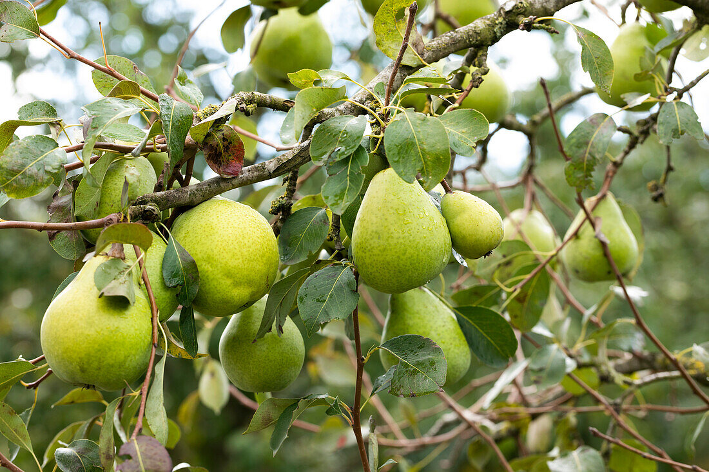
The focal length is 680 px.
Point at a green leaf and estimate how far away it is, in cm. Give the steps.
Position in the image: (157, 404)
Opposite edges: (160, 358), (161, 443)
Apparent size = √((161 - 160)² + (443 - 358)²) = 85 px
True size ≈ 5.8 cm
Depth = focal length × true size / apparent size = 680 × 5.8 / 85 = 46.4 cm
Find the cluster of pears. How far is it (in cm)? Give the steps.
Position in the image: (417, 232)
Opposite edges: (352, 242), (501, 221)
Apparent size = √((501 - 352)² + (242 - 221)²) = 150 px
True size ≈ 10.7 cm
Depth = focal length × true size / apparent size = 680 × 10.7 / 150 = 48.5 cm
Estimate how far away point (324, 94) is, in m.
0.465
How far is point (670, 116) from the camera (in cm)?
64.7
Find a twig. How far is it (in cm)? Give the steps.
Position in the image: (151, 345)
Opposite edges: (132, 440), (139, 247)
Apparent size = √((139 - 132)² + (440 - 247)²) = 193 px
True size ≈ 12.8 cm
Depth = focal length × true size / apparent size = 680 × 12.8 / 193 = 45.1 cm
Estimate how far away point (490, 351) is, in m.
0.633
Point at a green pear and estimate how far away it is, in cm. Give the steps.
Position in the image: (97, 333)
Opposite edges: (71, 281), (123, 386)
Apparent size = √((123 - 71)² + (386 - 281)²) = 117 px
True size ≈ 7.7 cm
Depth = focal length × true size / apparent size = 680 × 7.7 / 117 = 44.8 cm
